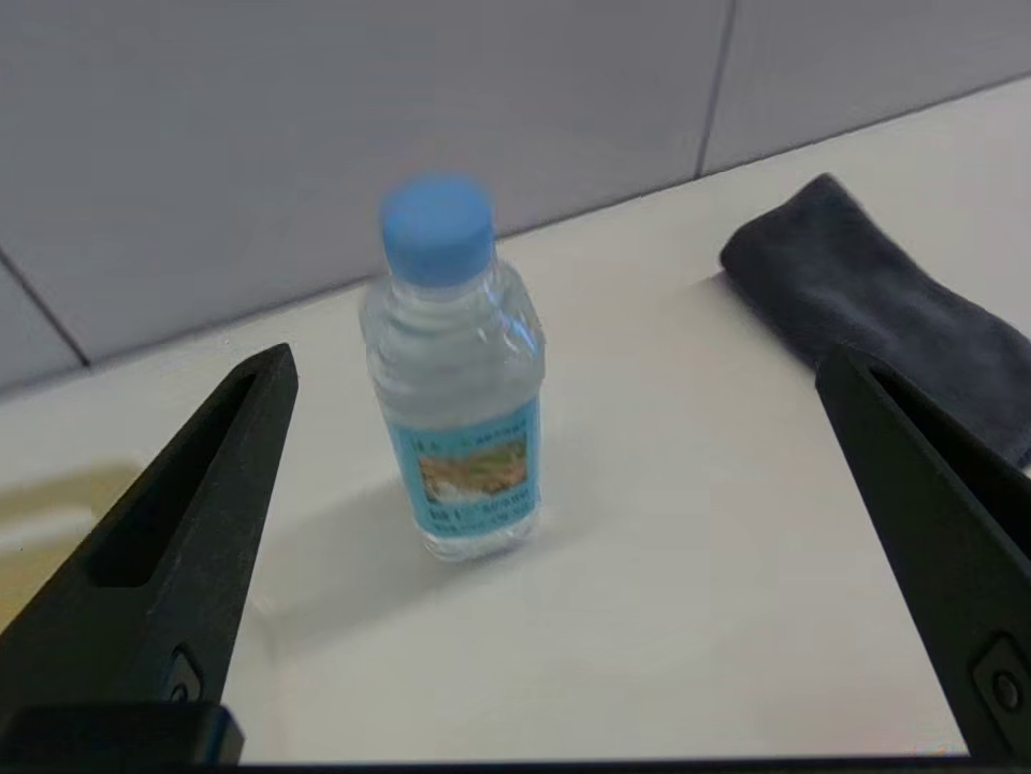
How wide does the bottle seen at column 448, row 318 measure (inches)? Just about 2.3 inches.
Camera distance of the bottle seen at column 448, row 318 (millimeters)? I'd estimate 211 millimeters.
